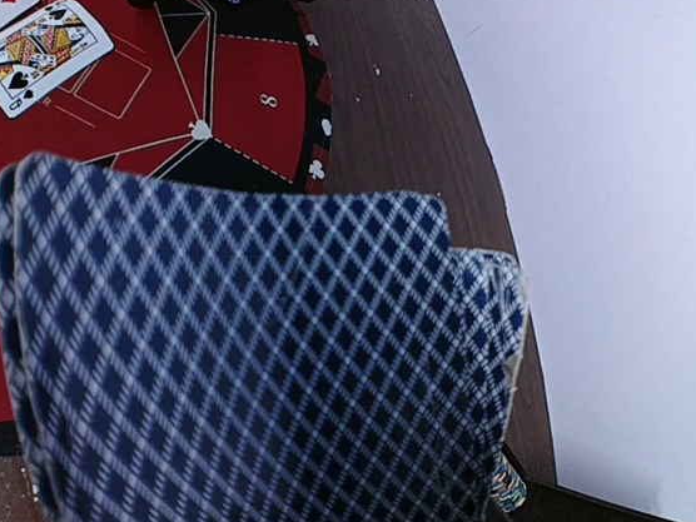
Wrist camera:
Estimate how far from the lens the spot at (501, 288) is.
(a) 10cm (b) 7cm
b

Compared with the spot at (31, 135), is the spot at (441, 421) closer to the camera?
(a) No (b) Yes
b

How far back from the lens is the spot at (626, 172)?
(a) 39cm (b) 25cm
a

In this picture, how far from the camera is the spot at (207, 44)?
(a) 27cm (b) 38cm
a

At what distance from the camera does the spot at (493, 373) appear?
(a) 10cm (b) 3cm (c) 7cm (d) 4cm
c

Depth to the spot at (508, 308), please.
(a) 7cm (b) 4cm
a

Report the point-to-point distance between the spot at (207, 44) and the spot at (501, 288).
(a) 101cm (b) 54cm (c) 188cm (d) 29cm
d

